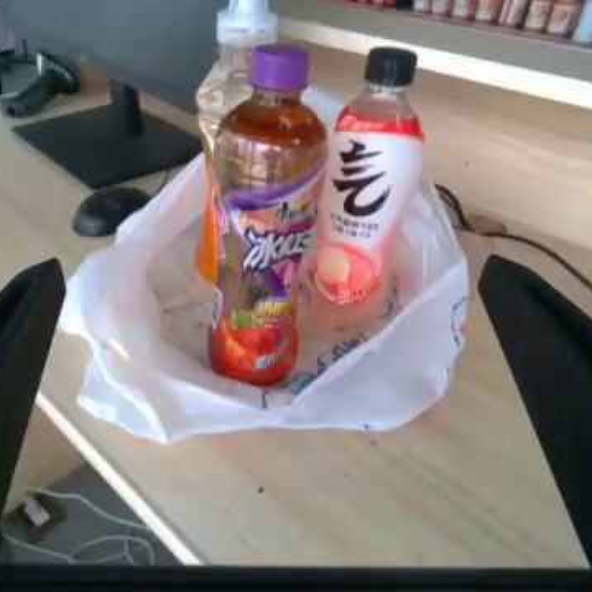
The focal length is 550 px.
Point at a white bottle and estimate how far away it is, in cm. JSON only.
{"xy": [375, 140], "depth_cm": 31.7}
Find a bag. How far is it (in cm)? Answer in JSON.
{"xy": [364, 383], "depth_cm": 34.1}
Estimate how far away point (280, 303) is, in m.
0.33
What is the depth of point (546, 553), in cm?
28.7
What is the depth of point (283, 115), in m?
0.27
